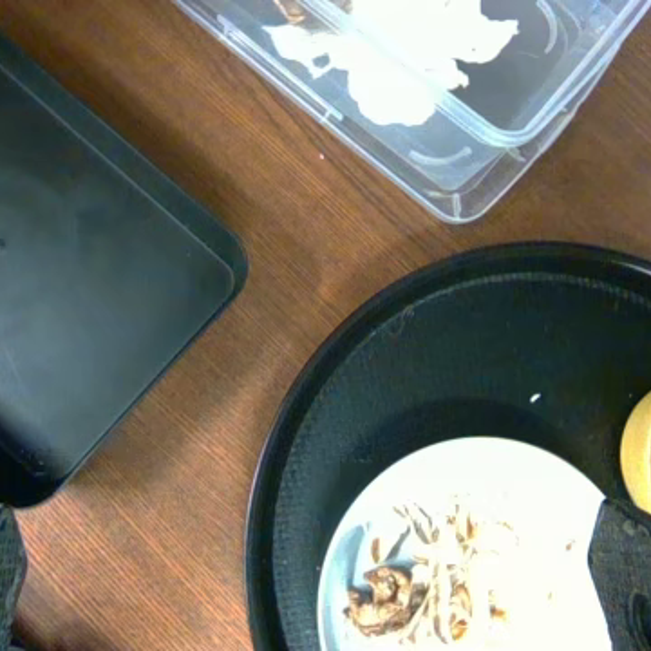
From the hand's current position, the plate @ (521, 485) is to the right.
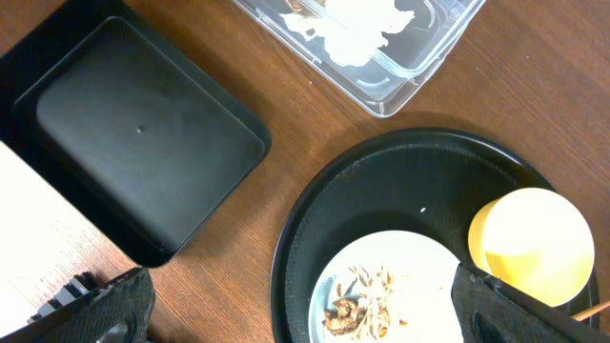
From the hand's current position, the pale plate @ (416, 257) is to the right.
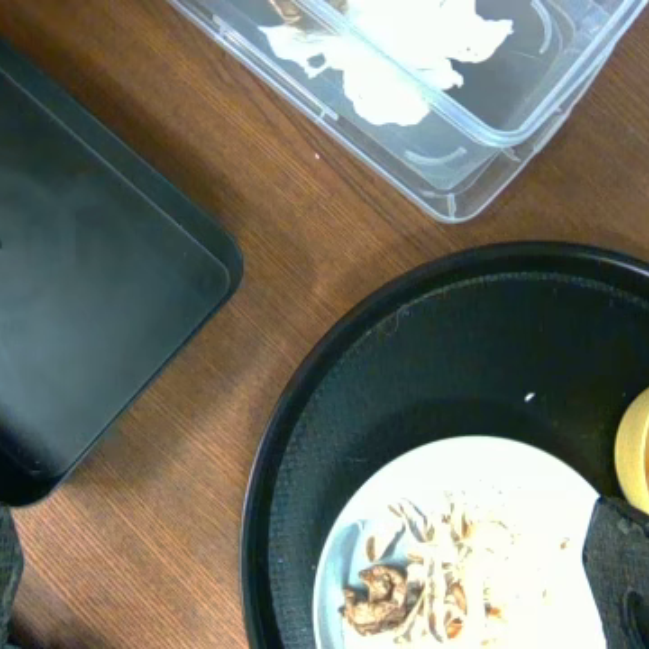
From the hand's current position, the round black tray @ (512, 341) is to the right.
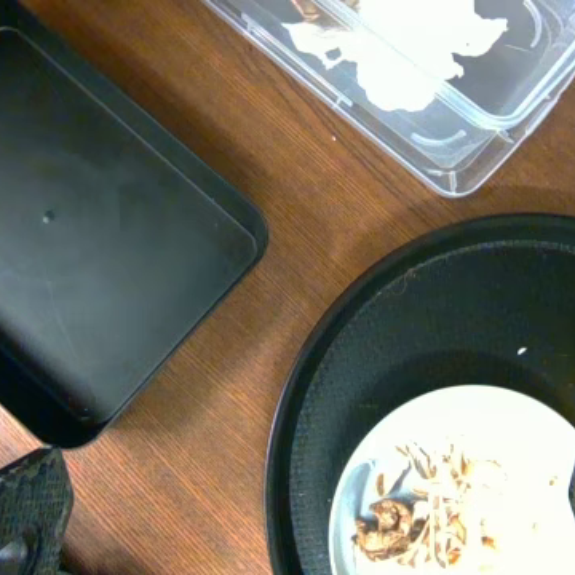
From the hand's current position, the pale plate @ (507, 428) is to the right.
